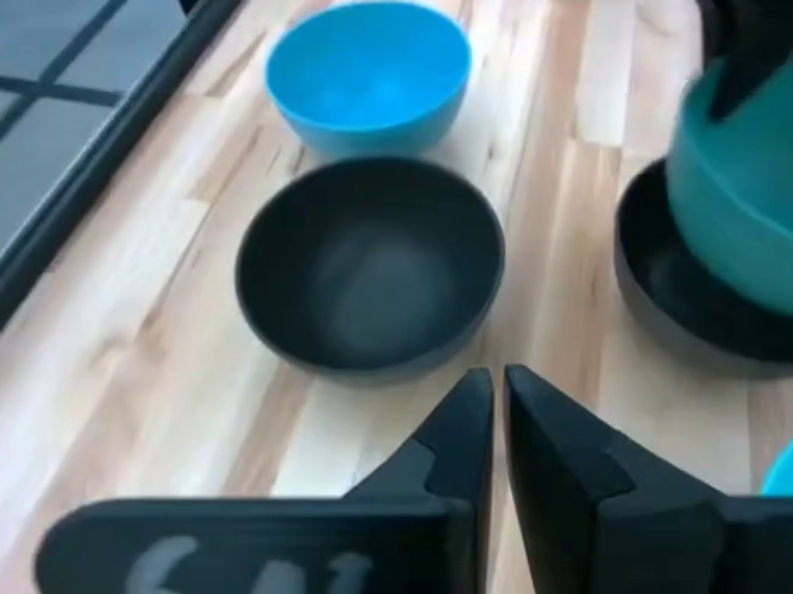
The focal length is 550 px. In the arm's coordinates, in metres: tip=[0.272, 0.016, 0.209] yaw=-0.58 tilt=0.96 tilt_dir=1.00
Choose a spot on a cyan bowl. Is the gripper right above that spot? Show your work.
Cyan bowl: pixel (367, 73)
Where the gripper would land: (471, 569)
Gap right in the image ≈ -0.075 m
Gap up in the image ≈ 0.364 m
Image right, in the arm's axes = (cos(yaw), sin(yaw)) = (cos(-0.58), sin(-0.58)) = (0.836, -0.548)
Image up, in the arm's axes = (-sin(yaw), cos(yaw)) = (0.548, 0.836)
Move = gap right * image right + gap up * image up = -0.075 * (0.836, -0.548) + 0.364 * (0.548, 0.836) = (0.137, 0.345) m
Target = tip + move = (0.272, 0.016) + (0.137, 0.345) = (0.409, 0.361) m
Length of the move = sqrt(0.137^2 + 0.345^2) = 0.371 m
Lined up (within 0.02 m)? 0.371 >= 0.02, so no
